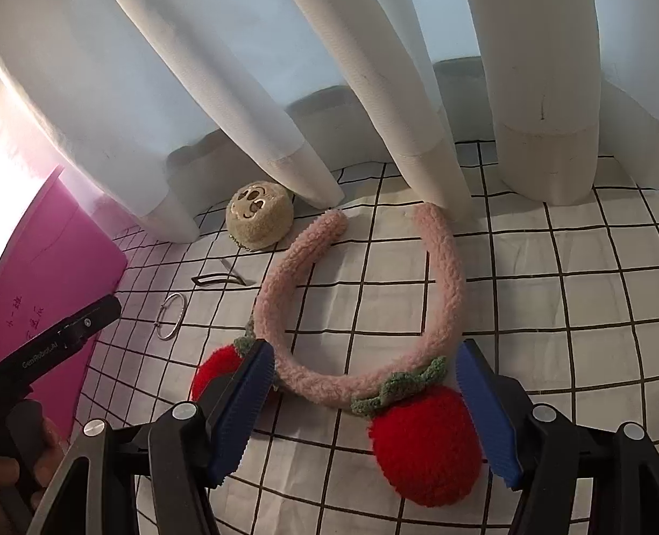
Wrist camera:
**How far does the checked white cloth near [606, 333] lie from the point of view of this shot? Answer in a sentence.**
The checked white cloth near [606, 333] sits about 14.5 cm away.

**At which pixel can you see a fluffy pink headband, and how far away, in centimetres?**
[447, 287], 18.5 cm

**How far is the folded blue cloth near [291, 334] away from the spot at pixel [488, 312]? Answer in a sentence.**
This image doesn't seem to have a folded blue cloth in it.

